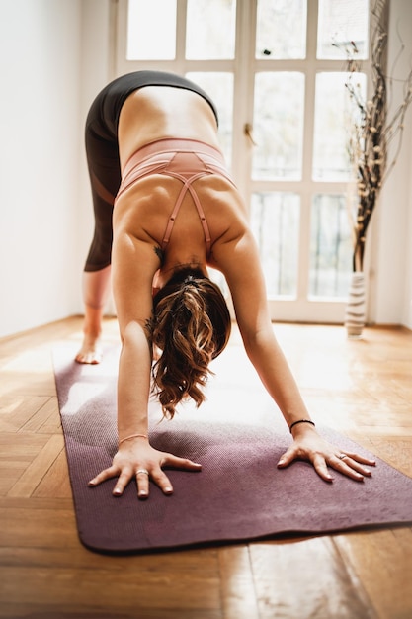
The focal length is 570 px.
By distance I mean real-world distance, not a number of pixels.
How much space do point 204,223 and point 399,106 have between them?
10.7 ft

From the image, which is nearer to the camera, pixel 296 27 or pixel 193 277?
pixel 193 277

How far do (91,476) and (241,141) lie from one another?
11.7 ft

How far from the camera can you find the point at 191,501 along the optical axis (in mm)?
1123

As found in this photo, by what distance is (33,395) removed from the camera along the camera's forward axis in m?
1.98

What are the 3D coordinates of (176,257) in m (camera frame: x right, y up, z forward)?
(-0.08, 0.14, 1.49)

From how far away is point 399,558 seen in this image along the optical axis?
0.94 metres

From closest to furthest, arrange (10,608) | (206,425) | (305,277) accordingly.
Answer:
(10,608)
(206,425)
(305,277)

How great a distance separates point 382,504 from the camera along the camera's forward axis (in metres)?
1.12

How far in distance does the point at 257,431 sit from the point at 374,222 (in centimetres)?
312

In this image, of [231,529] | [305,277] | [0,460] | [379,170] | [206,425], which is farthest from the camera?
[305,277]

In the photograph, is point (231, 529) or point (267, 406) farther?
point (267, 406)

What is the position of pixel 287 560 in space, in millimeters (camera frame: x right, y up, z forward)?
(132, -407, 923)

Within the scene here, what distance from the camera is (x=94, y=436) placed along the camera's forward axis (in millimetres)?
1533

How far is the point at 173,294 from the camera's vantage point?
4.44ft

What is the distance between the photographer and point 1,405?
1.83m

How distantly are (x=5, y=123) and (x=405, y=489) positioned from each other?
2.74 meters

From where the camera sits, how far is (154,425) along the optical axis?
5.49 feet

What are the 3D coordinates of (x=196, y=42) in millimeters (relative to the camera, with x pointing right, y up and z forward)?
(-76, 2044, 4344)

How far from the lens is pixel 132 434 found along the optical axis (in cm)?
128

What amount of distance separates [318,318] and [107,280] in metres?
2.32

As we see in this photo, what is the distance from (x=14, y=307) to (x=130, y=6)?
8.57 ft
